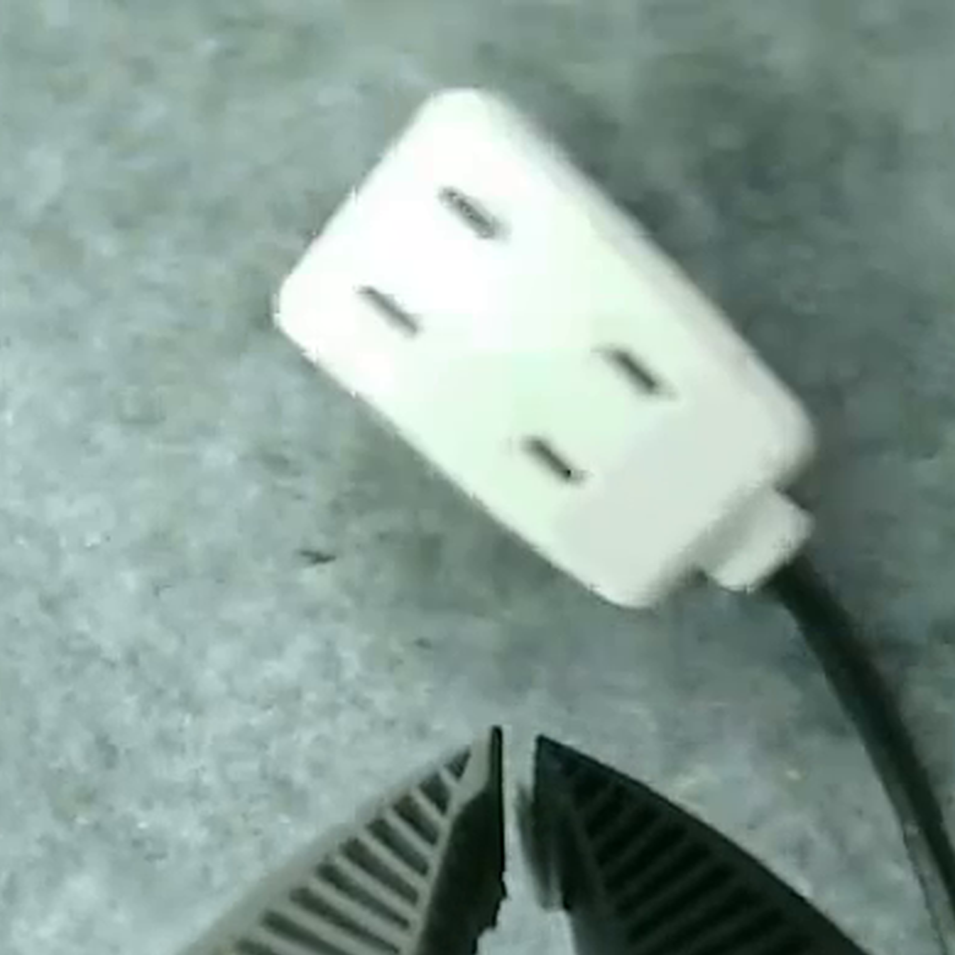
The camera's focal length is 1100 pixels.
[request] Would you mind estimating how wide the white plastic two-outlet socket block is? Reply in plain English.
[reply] Probably around 3.1 cm.
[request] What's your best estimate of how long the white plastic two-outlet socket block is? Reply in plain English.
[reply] Approximately 5.8 cm.
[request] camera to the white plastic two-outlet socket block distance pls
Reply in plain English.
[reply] 10.7 cm from the camera.
